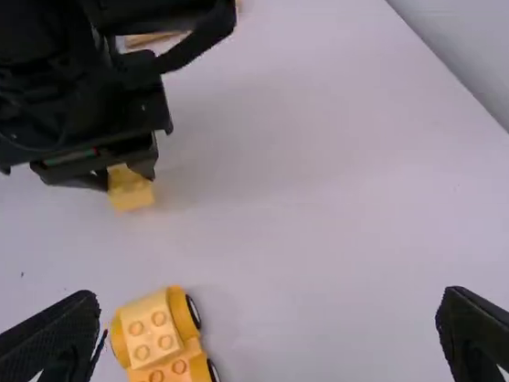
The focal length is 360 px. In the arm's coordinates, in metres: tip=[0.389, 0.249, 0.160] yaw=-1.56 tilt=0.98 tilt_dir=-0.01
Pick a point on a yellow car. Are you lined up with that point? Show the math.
Yellow car: at (165, 345)
Spot straight below the gripper: (267, 359)
Gap right in the picture: about -0.067 m
Gap up in the picture: about 0.006 m
Picture right, in the arm's axes = (cos(yaw), sin(yaw)) = (cos(-1.56), sin(-1.56)) = (0.011, -1.000)
Picture up, in the arm's axes = (-sin(yaw), cos(yaw)) = (1.000, 0.011)
Move = gap right * picture right + gap up * picture up = -0.067 * (0.011, -1.000) + 0.006 * (1.000, 0.011) = (0.005, 0.067) m
New position = tip + move = (0.389, 0.249) + (0.005, 0.067) = (0.394, 0.316) m
Length of the move = sqrt(0.005^2 + 0.067^2) = 0.067 m
Lined up (within 0.02 m)? 0.067 >= 0.02, so no
